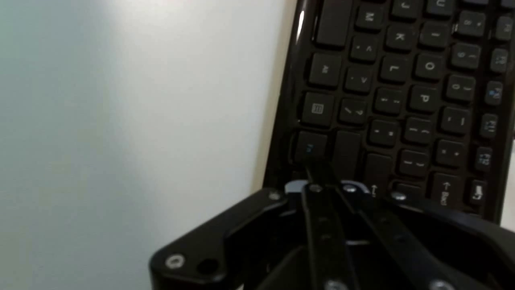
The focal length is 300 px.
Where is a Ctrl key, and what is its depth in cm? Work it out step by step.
Position in the image: (312, 141)
Endpoints: (296, 146), (324, 151)
Size in the image = sqrt((324 - 296)^2 + (151 - 146)^2) = 28 px
Physical size: about 1.7 cm
Distance from the camera = focal length * physical size / size in the image = 300 * 1.7 / 28 = 18.2 cm
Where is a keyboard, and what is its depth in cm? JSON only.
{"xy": [396, 105], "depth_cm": 17.1}
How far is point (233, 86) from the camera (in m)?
0.190
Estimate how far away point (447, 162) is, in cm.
16.7
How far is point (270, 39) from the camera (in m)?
0.191
